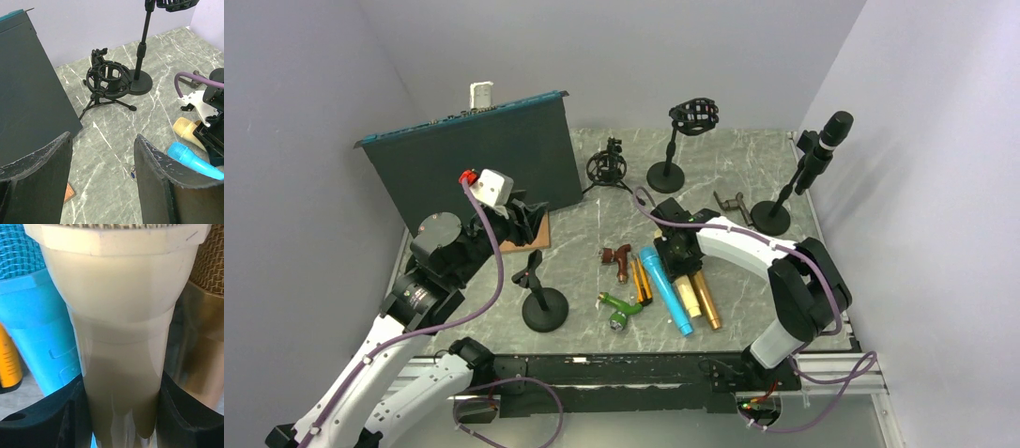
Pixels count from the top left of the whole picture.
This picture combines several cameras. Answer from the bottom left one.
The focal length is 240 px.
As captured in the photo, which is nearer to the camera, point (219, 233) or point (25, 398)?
point (219, 233)

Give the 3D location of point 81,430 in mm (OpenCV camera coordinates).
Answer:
(-13, 40, 105)

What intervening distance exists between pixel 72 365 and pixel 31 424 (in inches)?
2.78

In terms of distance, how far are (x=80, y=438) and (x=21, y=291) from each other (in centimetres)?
6.3

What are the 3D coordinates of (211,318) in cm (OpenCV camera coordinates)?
(4.4, -0.8, 10.4)

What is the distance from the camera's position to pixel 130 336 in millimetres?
82

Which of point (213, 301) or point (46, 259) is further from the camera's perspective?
point (213, 301)

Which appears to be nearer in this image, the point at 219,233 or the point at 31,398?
the point at 219,233

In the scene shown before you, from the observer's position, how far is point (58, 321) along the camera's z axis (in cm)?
11.4

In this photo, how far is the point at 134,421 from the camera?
11.0 centimetres

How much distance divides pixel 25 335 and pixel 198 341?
83 millimetres

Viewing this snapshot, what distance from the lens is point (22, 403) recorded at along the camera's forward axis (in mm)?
210

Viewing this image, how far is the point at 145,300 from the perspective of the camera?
0.237 feet

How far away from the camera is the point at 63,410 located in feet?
0.271

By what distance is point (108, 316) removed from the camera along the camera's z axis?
0.076 meters

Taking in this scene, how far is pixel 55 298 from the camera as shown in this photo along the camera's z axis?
0.341 ft

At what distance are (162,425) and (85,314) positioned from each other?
55 mm
